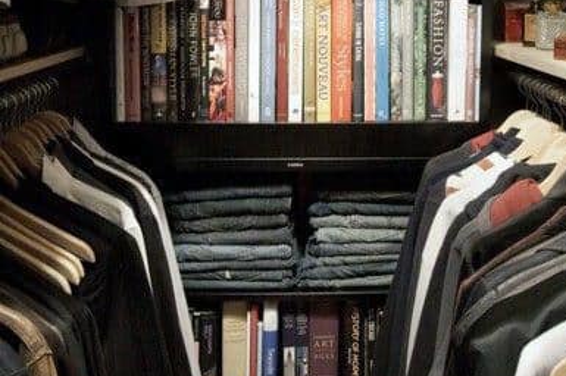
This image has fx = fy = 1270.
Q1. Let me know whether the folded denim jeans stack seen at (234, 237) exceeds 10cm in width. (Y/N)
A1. Y

